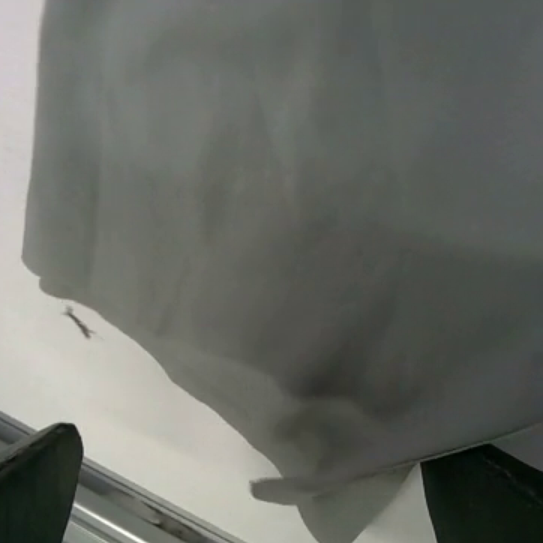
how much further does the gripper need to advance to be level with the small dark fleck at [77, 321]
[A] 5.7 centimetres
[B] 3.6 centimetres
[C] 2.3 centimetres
A
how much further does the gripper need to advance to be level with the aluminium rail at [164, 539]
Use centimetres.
1.9 centimetres
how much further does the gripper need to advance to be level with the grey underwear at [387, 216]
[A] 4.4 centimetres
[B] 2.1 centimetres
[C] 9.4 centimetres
B
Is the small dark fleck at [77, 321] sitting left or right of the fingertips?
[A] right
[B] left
B
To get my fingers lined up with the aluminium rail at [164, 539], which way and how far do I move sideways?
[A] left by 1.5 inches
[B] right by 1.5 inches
A
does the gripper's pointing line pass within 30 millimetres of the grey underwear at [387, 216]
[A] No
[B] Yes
A
